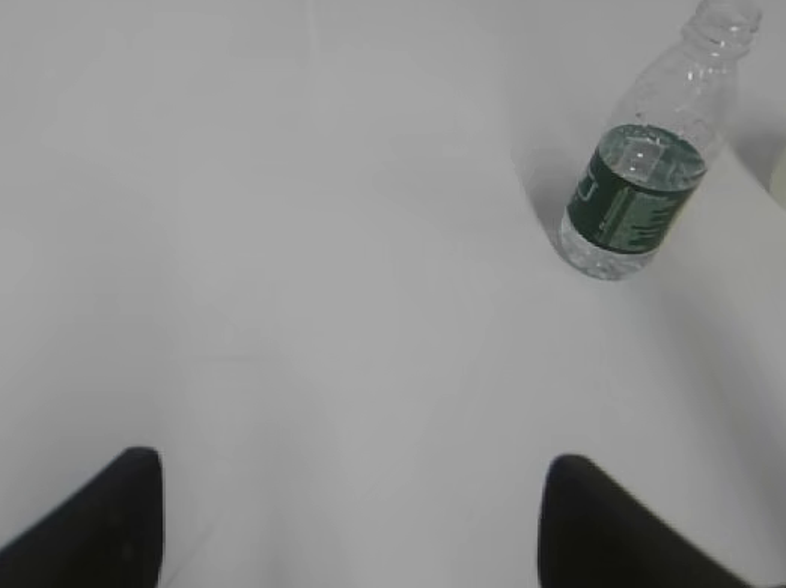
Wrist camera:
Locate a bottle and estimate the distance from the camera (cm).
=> (x=651, y=148), 40.6 centimeters
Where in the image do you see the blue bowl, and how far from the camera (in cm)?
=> I don't see any blue bowl in this image.
